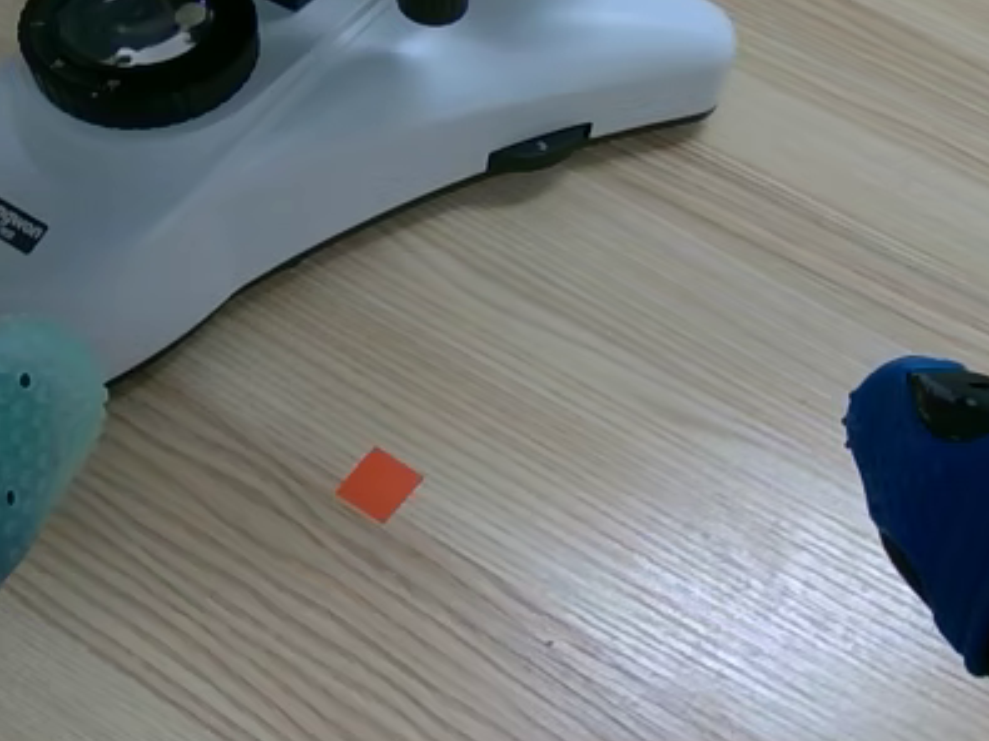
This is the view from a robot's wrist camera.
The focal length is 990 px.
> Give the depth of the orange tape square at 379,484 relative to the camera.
about 30.5 cm
